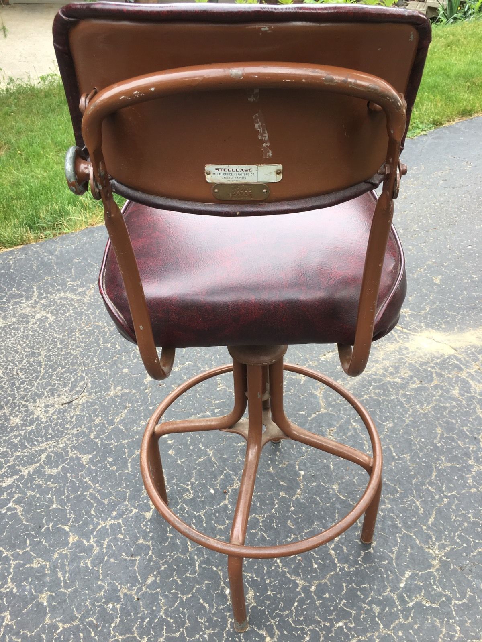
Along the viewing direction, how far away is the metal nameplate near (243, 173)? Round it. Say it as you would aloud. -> Thirty-one inches
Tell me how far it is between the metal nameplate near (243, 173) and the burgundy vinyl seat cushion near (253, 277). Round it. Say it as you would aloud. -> Eight inches
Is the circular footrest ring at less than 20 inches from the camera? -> No
